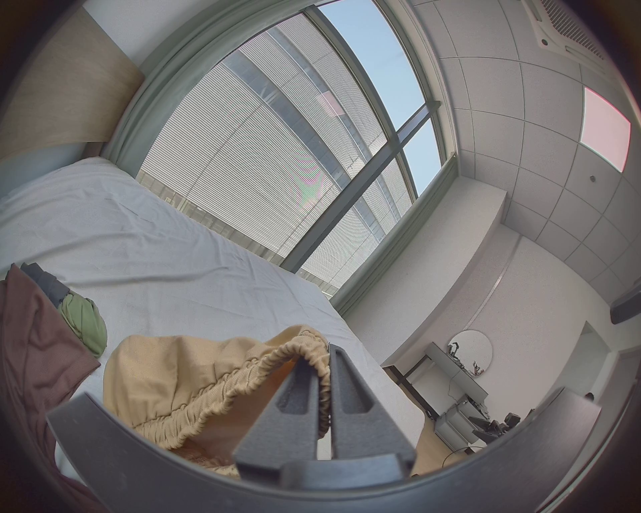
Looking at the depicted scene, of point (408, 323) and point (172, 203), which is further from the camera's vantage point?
point (408, 323)

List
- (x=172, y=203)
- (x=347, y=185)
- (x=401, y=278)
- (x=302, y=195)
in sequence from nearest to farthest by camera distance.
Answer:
(x=172, y=203) < (x=302, y=195) < (x=347, y=185) < (x=401, y=278)

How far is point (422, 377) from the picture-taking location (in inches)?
73.63

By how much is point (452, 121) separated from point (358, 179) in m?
1.535

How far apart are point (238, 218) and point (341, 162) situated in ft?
3.192

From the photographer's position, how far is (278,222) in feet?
4.498

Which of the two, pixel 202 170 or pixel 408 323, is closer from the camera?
pixel 202 170

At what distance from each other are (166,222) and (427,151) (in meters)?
2.678

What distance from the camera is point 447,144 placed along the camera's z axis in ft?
5.974

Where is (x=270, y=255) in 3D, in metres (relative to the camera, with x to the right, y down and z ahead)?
(-0.435, -0.014, 1.479)

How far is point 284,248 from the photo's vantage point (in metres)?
1.534

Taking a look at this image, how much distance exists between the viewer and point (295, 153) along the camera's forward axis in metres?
1.156

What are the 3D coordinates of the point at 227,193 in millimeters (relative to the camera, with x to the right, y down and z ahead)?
(-628, -427, 1052)

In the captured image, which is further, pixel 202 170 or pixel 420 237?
pixel 420 237

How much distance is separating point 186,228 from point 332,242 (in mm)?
1238

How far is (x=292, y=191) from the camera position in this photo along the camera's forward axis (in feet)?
4.267

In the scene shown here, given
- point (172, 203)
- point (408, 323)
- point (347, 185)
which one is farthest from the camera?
point (408, 323)

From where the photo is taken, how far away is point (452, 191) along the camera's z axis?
2.076 meters

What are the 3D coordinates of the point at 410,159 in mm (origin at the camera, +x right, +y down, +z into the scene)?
(1048, -1130, 1710)

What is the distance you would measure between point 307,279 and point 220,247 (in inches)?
40.09

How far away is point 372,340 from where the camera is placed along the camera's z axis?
1.890 meters

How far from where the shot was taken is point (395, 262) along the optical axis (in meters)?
2.159

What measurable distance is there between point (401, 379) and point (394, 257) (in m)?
1.660
